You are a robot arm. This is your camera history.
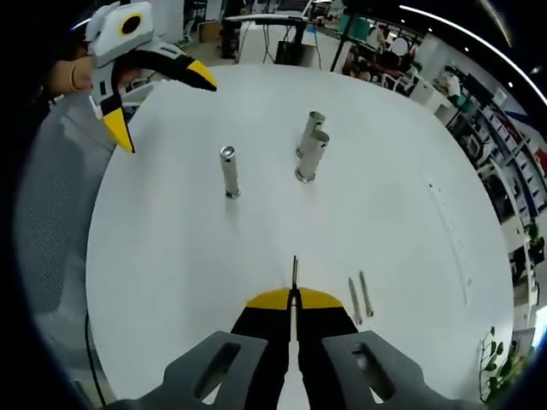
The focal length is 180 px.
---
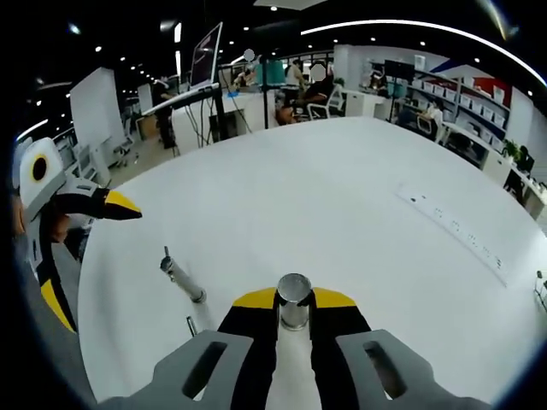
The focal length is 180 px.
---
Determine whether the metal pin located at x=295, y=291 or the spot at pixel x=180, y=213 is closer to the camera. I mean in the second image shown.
metal pin located at x=295, y=291

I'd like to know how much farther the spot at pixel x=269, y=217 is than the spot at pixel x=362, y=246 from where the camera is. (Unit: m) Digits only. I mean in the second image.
0.044

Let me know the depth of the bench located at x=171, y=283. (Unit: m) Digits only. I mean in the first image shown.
0.139

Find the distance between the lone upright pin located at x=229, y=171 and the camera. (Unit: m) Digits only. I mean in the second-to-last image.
0.156

